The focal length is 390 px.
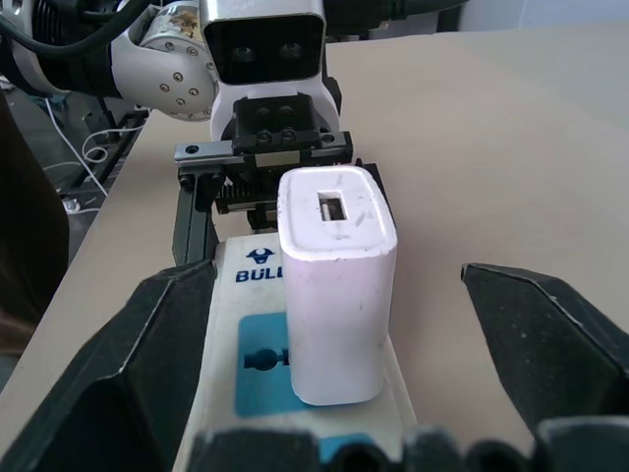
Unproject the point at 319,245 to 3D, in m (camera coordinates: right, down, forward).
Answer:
(0.002, 0.002, 0.083)

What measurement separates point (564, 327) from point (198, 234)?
0.119 meters

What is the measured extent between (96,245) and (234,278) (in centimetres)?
14.0

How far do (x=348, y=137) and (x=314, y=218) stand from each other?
0.077 meters

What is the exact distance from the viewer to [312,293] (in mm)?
83

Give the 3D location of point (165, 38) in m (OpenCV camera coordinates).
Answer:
(-0.083, -0.113, 0.222)

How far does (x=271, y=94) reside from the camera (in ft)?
0.545

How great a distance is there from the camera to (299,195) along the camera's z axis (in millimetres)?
100

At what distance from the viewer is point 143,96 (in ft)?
0.804

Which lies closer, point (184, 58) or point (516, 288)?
point (516, 288)

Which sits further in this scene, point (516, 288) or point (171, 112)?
point (171, 112)

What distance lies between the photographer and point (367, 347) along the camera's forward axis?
0.090 meters

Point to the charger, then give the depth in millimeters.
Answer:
[334,285], 82 millimeters

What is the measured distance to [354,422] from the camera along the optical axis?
0.303 feet

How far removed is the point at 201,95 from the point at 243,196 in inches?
4.22

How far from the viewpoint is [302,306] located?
86 mm

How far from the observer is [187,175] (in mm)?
154

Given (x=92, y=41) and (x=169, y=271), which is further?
(x=92, y=41)
